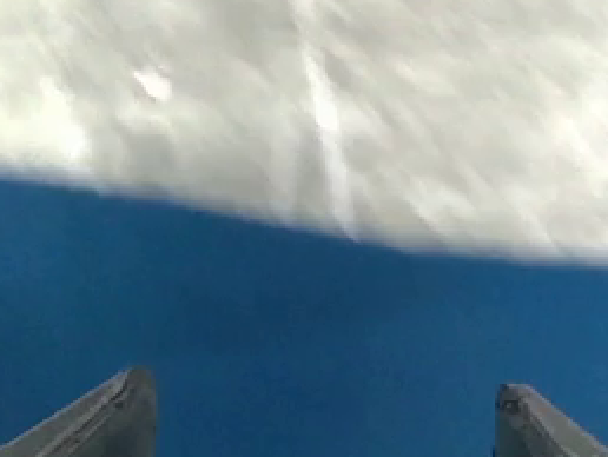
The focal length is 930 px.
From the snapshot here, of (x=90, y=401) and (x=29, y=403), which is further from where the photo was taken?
(x=29, y=403)

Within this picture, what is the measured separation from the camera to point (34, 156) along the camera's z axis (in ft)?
0.76

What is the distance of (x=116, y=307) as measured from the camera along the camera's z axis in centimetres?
23.7

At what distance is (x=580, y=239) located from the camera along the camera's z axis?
289 millimetres

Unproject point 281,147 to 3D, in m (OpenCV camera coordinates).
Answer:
(-0.006, -0.022, 0.255)

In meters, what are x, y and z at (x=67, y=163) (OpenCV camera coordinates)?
(-0.059, -0.016, 0.235)

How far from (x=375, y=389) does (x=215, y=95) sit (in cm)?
9.2

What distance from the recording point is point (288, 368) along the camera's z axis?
25.2 centimetres

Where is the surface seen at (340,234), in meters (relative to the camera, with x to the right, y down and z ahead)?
(0.011, 0.002, 0.260)

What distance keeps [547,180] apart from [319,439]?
0.11 meters

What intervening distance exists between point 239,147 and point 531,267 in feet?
0.32

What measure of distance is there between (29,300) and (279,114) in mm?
82

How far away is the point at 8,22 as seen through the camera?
0.23 metres

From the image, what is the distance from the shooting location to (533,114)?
0.28 m

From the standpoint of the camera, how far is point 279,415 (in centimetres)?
25.0

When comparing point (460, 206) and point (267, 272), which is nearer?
point (267, 272)

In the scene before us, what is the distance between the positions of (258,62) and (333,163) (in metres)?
0.03

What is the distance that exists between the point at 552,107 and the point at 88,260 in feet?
0.49

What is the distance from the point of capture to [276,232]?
0.831 feet

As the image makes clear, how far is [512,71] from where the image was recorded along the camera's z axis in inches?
11.12

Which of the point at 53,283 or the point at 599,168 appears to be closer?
the point at 53,283

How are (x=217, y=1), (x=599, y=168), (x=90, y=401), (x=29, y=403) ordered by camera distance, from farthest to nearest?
1. (x=599, y=168)
2. (x=217, y=1)
3. (x=29, y=403)
4. (x=90, y=401)

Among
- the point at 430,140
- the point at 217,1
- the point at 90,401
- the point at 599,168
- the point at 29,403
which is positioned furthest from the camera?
the point at 599,168
